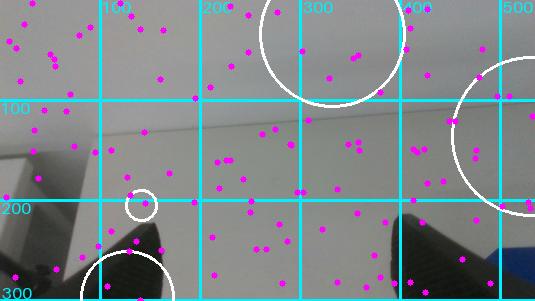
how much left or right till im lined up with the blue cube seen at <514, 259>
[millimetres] 236 right
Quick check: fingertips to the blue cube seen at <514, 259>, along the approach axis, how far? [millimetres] 206
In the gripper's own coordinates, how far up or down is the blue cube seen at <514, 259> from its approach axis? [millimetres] 158 down
